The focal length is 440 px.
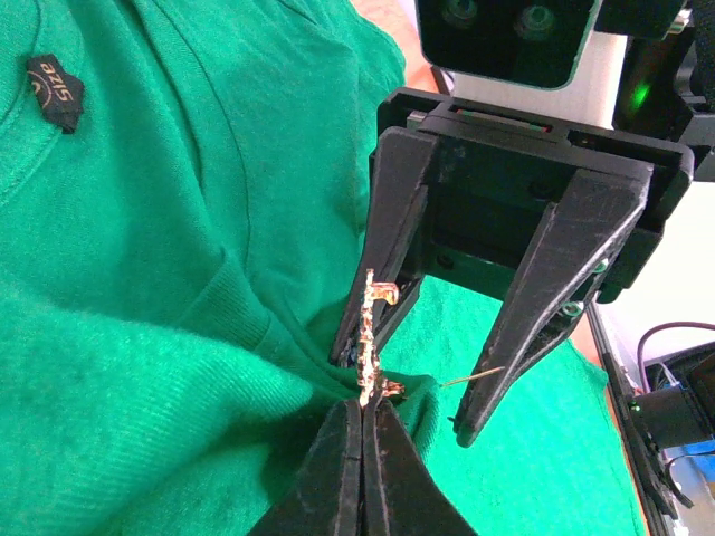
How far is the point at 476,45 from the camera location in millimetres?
106

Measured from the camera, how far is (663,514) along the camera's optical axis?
17.17 inches

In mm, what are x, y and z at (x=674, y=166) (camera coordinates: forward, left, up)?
(123, -91, 29)

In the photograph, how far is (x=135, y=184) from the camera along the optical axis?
0.122 meters

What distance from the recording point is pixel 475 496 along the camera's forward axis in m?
0.190

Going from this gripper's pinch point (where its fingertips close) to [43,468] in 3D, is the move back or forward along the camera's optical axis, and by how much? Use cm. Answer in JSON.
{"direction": "back", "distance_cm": 1.8}

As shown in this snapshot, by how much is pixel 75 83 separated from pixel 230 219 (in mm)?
57

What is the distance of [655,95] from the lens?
188 mm

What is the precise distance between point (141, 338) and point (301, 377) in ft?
0.162

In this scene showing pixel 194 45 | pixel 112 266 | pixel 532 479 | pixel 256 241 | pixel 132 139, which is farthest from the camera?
pixel 532 479

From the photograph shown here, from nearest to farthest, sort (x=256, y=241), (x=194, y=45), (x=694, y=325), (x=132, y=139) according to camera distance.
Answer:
(x=132, y=139) < (x=256, y=241) < (x=194, y=45) < (x=694, y=325)

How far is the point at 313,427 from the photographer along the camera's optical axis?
4.78 inches

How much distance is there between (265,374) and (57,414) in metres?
0.043

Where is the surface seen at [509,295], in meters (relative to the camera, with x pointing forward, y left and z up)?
(0.111, -0.040, -0.007)

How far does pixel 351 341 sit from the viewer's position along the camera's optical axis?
0.116 m

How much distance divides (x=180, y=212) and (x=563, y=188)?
0.112 metres

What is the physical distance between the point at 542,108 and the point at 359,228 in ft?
0.322

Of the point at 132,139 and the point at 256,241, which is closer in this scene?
the point at 132,139

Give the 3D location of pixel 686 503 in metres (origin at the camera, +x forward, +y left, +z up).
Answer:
(0.499, -0.383, -0.269)

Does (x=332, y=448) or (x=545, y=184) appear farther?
(x=545, y=184)

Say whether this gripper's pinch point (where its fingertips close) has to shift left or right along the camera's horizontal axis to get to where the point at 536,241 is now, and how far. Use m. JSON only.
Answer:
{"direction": "right", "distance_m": 0.046}

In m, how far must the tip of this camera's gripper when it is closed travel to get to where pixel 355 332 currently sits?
0.028

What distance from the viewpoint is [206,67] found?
0.577ft

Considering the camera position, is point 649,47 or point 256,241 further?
point 649,47

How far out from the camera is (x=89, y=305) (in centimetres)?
9.9

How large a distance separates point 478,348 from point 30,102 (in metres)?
0.239

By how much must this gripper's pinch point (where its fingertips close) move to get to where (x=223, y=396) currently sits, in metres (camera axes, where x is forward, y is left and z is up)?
(0.003, 0.030, 0.006)
